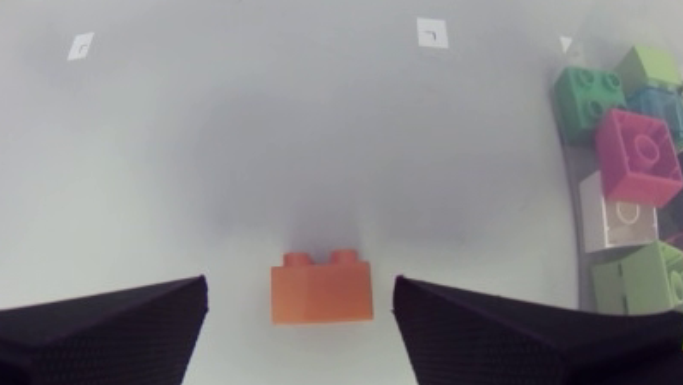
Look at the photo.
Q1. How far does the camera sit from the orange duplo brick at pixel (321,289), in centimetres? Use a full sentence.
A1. In camera coordinates, the orange duplo brick at pixel (321,289) has a depth of 11.8 centimetres.

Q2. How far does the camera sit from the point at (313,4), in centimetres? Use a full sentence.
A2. In camera coordinates, the point at (313,4) has a depth of 18.4 centimetres.

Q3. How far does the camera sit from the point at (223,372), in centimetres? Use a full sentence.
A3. In camera coordinates, the point at (223,372) has a depth of 14.0 centimetres.

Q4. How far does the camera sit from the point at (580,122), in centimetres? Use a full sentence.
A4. In camera coordinates, the point at (580,122) has a depth of 14.3 centimetres.

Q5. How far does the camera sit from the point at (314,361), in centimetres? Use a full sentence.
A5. In camera coordinates, the point at (314,361) has a depth of 14.1 centimetres.

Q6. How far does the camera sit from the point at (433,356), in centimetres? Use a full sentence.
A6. In camera coordinates, the point at (433,356) has a depth of 8.7 centimetres.

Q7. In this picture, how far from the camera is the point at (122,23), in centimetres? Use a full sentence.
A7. The point at (122,23) is at a depth of 18.5 centimetres.

